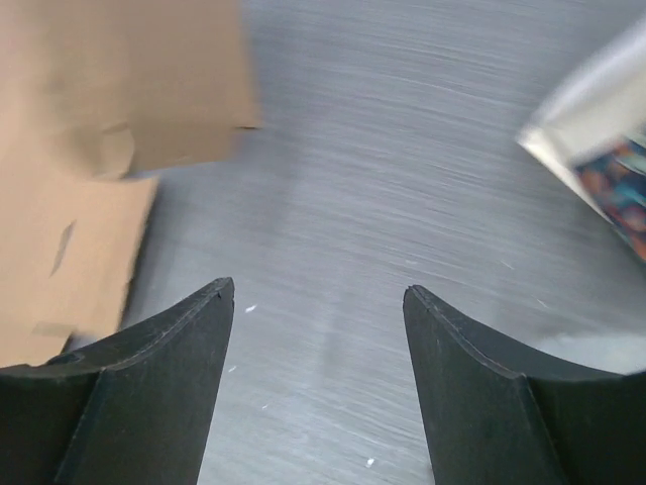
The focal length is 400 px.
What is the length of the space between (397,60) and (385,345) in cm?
33.0

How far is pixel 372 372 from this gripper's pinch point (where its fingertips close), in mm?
263

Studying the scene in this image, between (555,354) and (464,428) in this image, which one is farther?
(555,354)

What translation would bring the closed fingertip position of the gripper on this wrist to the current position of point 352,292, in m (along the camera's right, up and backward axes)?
(0.032, -0.034, -0.256)

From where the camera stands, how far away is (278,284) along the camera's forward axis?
416 millimetres

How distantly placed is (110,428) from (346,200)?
378 millimetres

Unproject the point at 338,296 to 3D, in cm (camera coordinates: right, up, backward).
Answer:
(1.4, -5.6, -40.6)

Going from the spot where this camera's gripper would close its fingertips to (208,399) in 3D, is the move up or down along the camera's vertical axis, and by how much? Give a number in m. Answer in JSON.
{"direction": "down", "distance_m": 0.032}

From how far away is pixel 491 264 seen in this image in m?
0.397

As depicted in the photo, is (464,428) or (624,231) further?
(624,231)

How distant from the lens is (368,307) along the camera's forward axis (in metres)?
0.400

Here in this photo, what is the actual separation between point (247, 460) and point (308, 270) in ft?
0.631

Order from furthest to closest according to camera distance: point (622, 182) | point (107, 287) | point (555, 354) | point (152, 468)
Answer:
point (107, 287)
point (555, 354)
point (622, 182)
point (152, 468)

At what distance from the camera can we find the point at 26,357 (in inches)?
16.61

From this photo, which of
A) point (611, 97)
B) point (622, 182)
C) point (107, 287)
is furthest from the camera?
point (107, 287)

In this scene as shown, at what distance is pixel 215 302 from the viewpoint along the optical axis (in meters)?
0.130

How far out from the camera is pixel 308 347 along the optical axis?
396 millimetres

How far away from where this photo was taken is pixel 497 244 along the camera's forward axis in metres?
0.402

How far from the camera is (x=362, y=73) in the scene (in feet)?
1.546

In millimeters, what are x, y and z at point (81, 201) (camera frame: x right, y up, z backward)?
(-289, 48, -465)

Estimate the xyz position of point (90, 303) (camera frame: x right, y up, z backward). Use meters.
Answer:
(-0.256, -0.067, -0.428)

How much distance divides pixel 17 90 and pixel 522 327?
685 millimetres

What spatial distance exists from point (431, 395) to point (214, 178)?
396 mm

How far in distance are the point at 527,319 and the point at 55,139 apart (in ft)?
1.927

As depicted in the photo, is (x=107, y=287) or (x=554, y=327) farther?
(x=107, y=287)

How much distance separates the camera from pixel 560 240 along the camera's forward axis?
39.6 centimetres

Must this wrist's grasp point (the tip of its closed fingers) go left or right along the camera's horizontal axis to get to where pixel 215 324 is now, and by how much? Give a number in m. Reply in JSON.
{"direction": "left", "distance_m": 0.033}
